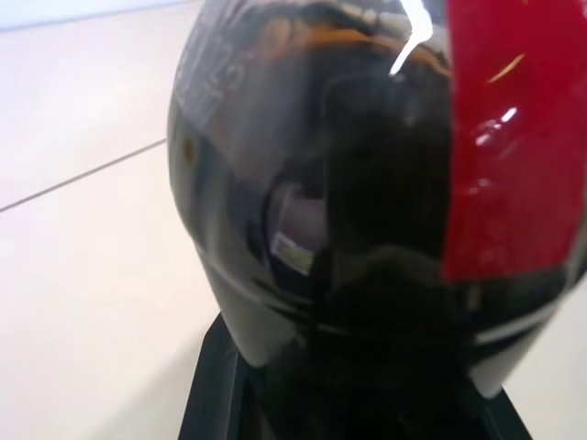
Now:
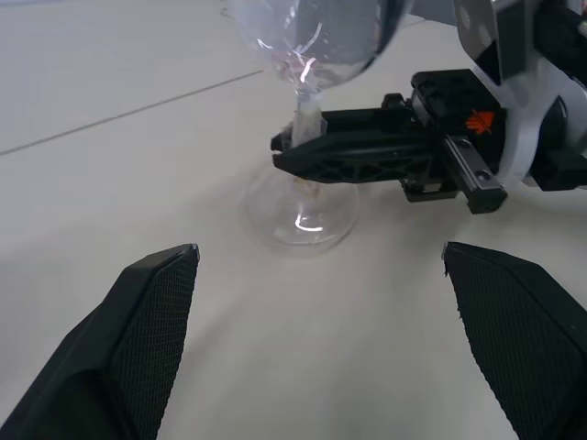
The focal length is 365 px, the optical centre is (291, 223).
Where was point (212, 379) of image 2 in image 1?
out of view
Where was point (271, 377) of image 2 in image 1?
out of view
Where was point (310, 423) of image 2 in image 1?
out of view
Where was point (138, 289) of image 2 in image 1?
on the gripper
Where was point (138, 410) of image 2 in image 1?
on the gripper
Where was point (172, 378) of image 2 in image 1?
on the gripper
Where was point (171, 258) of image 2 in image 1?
on the gripper
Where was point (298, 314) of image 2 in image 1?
out of view
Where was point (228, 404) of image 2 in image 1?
out of view
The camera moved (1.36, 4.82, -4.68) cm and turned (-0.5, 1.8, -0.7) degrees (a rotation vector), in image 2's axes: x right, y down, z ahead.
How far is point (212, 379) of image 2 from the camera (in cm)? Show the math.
In image 1: out of view, so can't triangulate
Estimated depth ≈ 14.9 cm
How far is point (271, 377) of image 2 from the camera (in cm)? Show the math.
In image 1: out of view, so can't triangulate
Estimated depth ≈ 15.3 cm
